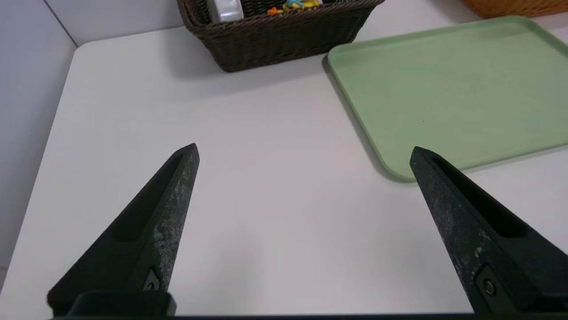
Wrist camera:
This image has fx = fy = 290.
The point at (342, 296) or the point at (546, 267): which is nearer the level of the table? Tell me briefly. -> The point at (342, 296) is lower.
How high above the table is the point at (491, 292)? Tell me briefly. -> Its height is 21.3 cm.
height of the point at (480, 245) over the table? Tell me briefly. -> Its height is 21.6 cm.
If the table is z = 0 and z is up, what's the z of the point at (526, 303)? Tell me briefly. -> It's 22.4 cm up.
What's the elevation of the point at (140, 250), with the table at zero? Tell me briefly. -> It's 22.9 cm up.
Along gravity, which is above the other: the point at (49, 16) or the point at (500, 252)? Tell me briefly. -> It's the point at (500, 252).
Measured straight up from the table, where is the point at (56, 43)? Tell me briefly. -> Its height is 3.2 cm.
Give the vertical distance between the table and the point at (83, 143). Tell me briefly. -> Its height is 0.0 cm.
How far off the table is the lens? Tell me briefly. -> It's 29.8 cm up.
